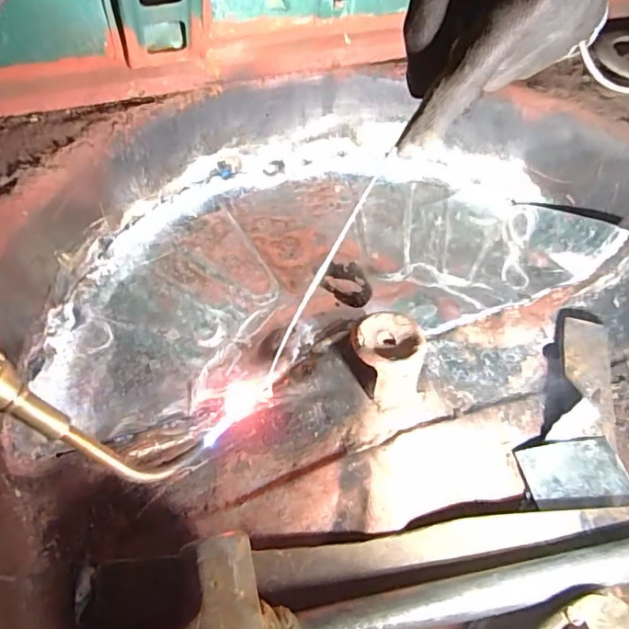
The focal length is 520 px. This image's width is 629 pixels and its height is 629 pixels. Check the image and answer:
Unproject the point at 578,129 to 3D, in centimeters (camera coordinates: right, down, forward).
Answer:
(25.0, -17.6, 50.6)

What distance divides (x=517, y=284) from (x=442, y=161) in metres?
0.163

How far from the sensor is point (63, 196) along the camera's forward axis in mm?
414

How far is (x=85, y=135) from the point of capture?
1.396 ft

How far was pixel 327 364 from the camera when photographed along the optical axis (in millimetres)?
443

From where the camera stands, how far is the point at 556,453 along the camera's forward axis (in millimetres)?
431

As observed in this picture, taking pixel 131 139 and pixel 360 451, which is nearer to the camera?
pixel 360 451

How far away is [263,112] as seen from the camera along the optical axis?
52.2cm

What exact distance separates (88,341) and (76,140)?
168 mm

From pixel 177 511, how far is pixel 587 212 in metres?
0.479

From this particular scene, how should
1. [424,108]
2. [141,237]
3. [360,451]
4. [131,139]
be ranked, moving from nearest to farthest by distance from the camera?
[424,108], [360,451], [131,139], [141,237]

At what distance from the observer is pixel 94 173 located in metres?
0.434

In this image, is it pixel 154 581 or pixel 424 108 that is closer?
pixel 424 108

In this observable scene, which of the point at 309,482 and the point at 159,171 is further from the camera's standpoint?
the point at 159,171

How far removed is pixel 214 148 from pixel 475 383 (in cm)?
33.7

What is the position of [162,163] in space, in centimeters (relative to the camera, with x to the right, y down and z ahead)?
(-14.3, -14.1, 48.8)

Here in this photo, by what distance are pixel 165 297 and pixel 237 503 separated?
0.658 feet

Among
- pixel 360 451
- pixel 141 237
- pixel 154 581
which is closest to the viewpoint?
pixel 154 581

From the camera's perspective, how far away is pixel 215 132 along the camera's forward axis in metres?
0.511

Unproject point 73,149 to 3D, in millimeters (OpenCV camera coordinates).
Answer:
(-194, -132, 418)

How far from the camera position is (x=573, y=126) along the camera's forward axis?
507 mm

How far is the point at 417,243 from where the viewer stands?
554 mm

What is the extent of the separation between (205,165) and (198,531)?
0.348 m
